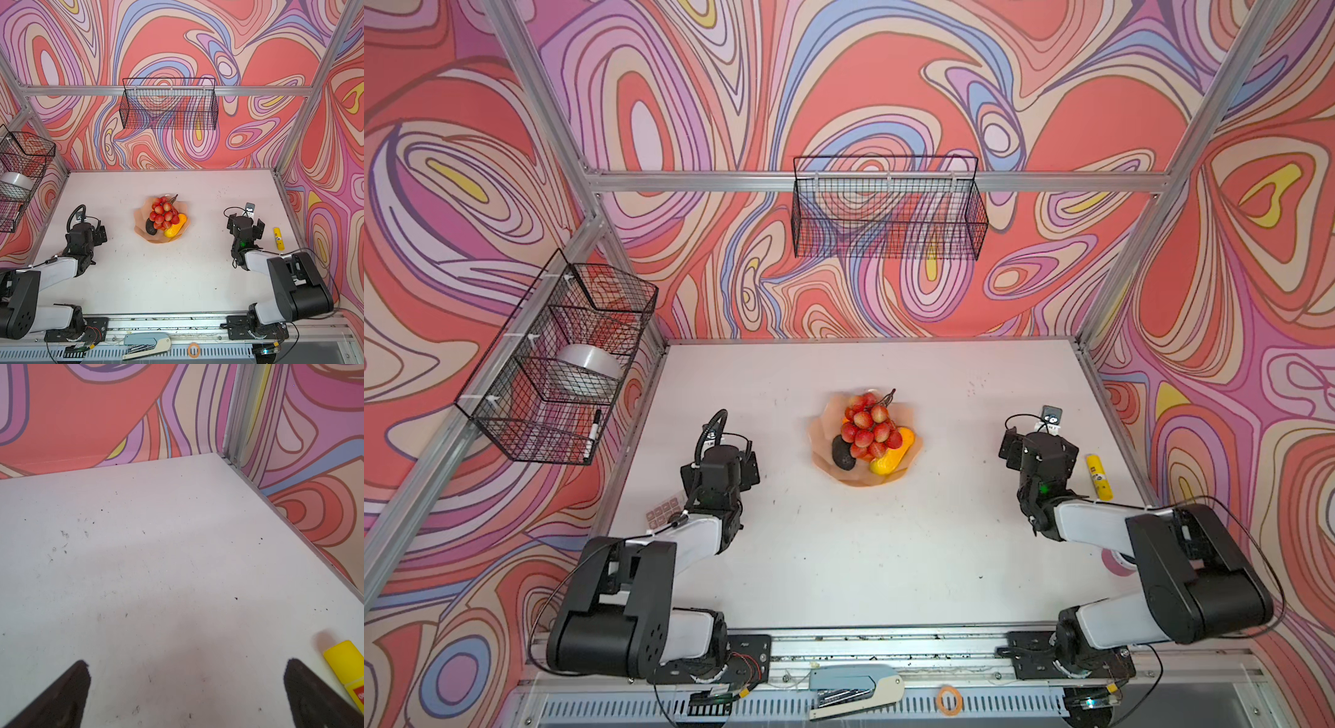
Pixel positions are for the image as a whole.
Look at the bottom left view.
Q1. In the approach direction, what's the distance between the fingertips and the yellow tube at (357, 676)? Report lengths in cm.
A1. 4.3 centimeters

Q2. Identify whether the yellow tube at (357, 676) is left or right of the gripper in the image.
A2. right

